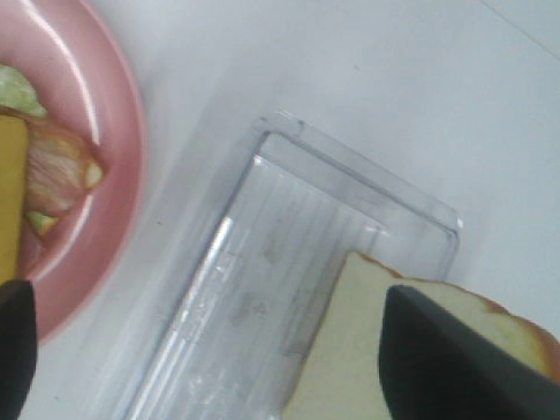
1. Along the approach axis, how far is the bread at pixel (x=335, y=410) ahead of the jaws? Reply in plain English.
The bread at pixel (x=335, y=410) lies ahead of the gripper tips, along the gripper axis, by 13.5 centimeters.
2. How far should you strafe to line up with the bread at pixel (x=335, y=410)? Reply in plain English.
Taken left-right from the claw, the bread at pixel (x=335, y=410) is located 6.5 centimeters to the right.
